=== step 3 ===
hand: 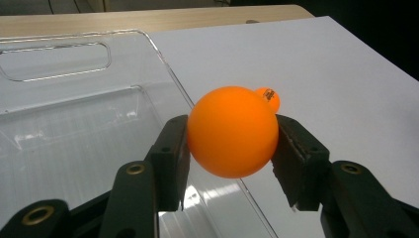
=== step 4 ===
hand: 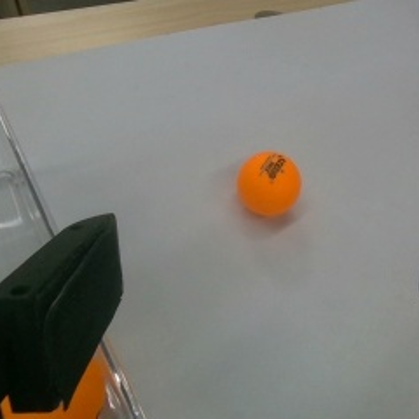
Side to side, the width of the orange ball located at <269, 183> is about 0.038 meters.
